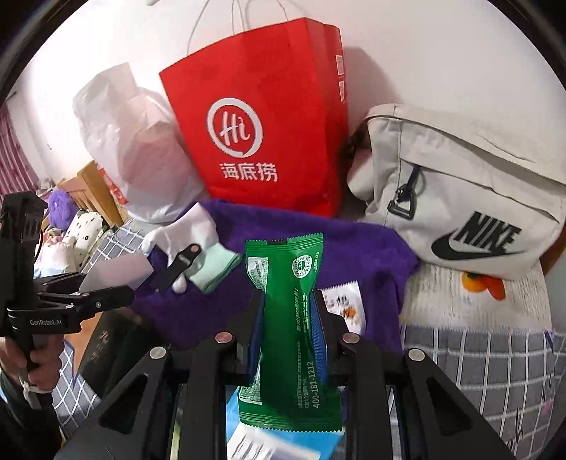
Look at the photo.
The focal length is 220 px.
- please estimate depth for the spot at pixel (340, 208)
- 0.315 m.
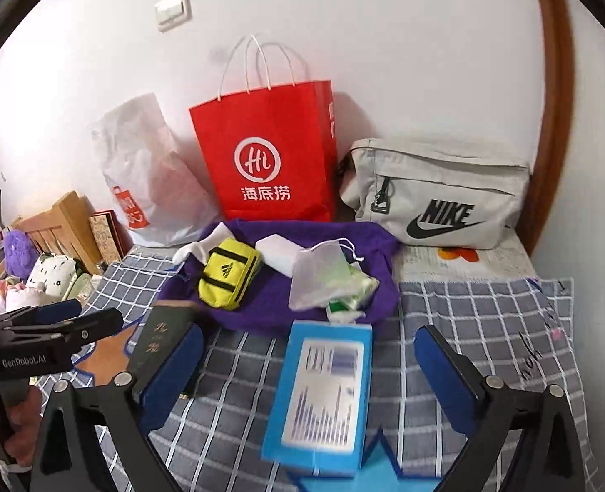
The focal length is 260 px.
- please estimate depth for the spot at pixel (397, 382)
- 0.255 m.
